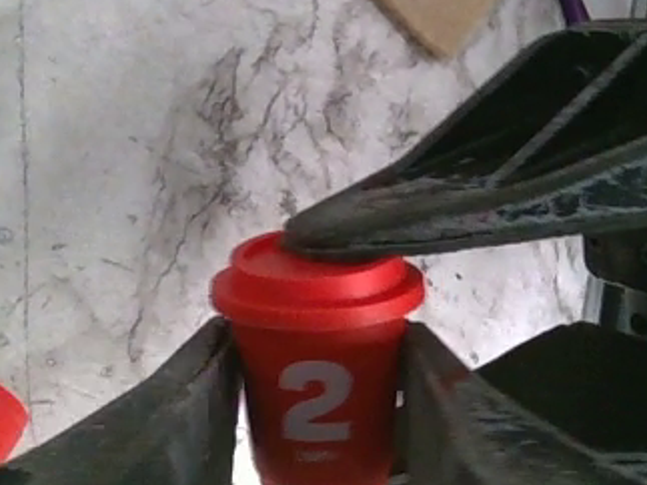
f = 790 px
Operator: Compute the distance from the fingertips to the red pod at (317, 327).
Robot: Estimated at 1.1 inches.
